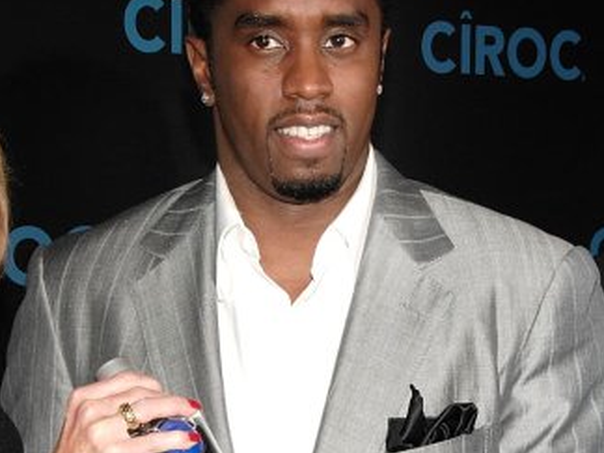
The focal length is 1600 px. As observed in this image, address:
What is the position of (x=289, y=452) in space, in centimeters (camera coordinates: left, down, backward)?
(2, 35, -249)

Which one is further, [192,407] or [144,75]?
[144,75]

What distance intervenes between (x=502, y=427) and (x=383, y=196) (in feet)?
1.48

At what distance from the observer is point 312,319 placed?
8.48ft

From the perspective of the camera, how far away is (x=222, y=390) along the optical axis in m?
2.50

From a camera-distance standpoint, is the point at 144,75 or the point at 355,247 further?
the point at 144,75

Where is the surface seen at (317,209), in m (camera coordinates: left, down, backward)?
(-0.03, -0.03, -2.64)

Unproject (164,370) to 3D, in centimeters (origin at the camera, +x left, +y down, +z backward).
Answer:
(22, 23, -255)

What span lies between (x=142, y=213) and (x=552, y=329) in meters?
0.75

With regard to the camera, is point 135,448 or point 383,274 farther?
point 383,274

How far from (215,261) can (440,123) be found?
2565 mm

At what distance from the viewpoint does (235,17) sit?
2.64 m

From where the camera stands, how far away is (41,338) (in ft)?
8.64

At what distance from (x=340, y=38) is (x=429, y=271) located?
408 millimetres

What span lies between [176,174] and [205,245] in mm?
1804

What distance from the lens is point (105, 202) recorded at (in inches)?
170

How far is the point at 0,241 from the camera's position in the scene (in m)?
2.52

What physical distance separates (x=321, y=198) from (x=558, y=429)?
54cm

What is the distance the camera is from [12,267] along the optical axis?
419 centimetres

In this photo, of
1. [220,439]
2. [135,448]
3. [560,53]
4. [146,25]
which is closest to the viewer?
[135,448]

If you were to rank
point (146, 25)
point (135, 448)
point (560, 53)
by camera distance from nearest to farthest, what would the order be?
1. point (135, 448)
2. point (146, 25)
3. point (560, 53)

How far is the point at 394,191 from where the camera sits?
267cm

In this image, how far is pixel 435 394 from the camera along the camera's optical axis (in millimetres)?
2451
